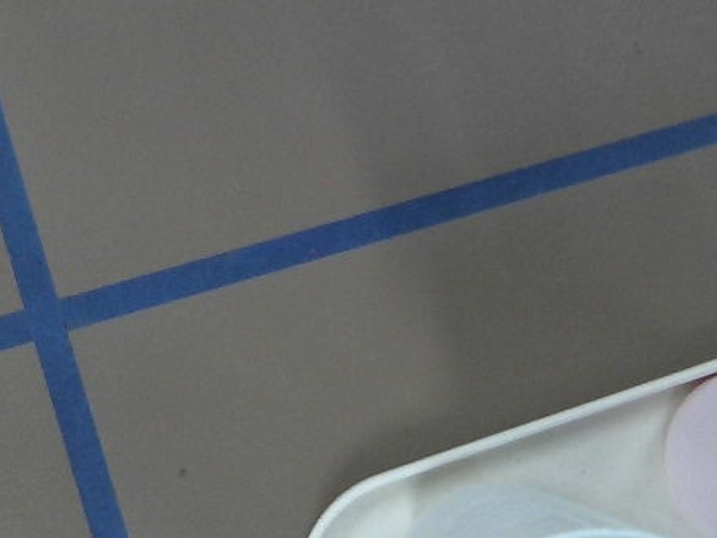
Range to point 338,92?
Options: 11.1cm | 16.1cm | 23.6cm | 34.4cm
23.6cm
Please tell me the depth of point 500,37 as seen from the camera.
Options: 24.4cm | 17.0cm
24.4cm
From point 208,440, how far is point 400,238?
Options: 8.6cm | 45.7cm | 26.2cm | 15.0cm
8.6cm
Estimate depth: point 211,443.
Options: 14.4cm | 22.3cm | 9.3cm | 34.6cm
22.3cm
